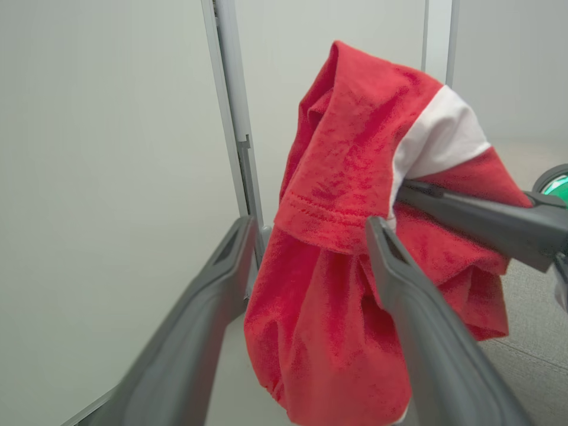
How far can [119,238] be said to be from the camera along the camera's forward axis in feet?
1.891

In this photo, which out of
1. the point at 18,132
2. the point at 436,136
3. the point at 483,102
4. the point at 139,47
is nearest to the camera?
the point at 436,136

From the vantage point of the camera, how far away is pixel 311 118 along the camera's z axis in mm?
139

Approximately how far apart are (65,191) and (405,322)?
58.2 centimetres

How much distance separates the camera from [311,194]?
130mm

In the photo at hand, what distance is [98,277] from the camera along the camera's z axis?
56.7 cm

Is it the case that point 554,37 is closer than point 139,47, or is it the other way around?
point 139,47

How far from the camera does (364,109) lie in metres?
0.124

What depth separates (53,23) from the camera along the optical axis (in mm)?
436

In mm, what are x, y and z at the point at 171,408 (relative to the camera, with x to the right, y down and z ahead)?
(-20, 35, 54)

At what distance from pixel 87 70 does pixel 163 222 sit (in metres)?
0.295

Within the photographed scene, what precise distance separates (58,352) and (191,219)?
328mm

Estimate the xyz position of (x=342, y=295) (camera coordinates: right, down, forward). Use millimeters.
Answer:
(30, 43, 148)

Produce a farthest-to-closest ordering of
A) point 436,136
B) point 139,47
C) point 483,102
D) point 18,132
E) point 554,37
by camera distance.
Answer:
point 483,102 → point 554,37 → point 139,47 → point 18,132 → point 436,136

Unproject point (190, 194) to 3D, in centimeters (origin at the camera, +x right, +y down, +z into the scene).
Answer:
(-20.1, -4.2, 65.9)

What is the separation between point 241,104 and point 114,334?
0.558 meters

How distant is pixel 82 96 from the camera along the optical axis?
1.590 ft

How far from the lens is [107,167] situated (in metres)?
0.536

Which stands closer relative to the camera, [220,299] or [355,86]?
[220,299]

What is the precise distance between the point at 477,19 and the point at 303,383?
4.695 ft

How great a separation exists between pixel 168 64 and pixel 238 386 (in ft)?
2.290

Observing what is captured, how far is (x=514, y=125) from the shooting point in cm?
103.6
